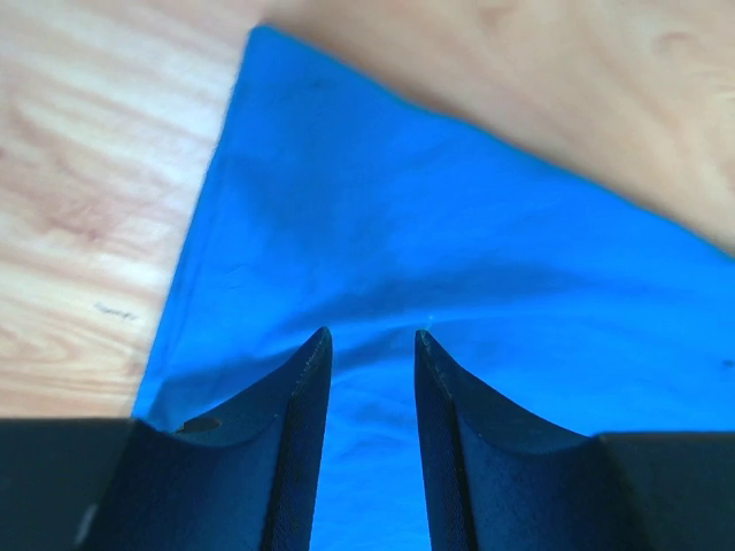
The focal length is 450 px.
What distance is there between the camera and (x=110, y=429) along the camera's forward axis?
0.03 m

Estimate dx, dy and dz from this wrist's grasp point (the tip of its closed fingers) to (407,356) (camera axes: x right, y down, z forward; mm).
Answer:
(15, 12, 40)

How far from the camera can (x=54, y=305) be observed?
15.8cm

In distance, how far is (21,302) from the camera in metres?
0.15

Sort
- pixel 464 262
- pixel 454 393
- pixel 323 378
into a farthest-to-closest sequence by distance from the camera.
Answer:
pixel 464 262
pixel 323 378
pixel 454 393

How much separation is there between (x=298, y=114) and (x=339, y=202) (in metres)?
0.03

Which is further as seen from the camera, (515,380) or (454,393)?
(515,380)

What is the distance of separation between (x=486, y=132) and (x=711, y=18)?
2.99 inches

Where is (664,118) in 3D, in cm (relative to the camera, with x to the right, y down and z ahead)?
(9.9, -5.5, 15.2)

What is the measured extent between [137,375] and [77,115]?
10.0 cm

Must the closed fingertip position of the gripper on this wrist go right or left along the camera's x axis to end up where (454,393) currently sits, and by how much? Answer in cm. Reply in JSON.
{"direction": "right", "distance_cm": 1.7}

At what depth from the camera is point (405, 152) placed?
144mm

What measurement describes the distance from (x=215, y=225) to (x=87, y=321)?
0.06m

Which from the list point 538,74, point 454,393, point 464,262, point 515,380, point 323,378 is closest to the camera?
point 454,393

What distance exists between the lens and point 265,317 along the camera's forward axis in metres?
0.17

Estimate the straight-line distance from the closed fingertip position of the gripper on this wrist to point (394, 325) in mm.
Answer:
31

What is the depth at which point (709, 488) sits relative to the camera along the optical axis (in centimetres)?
3.0

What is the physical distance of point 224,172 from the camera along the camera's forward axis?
5.53 inches

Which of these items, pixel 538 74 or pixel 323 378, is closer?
pixel 323 378

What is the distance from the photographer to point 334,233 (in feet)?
0.51

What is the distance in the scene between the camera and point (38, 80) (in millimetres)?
123

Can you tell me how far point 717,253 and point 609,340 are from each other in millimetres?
54

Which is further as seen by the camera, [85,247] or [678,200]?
[678,200]

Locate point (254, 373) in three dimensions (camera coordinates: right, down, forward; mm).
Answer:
(-49, 39, 182)

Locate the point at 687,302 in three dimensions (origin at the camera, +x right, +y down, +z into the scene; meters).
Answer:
(0.134, 0.010, 0.191)

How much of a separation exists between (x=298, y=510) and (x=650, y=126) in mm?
161

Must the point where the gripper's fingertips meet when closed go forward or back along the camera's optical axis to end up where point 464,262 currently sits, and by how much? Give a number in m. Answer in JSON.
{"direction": "forward", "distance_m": 0.020}
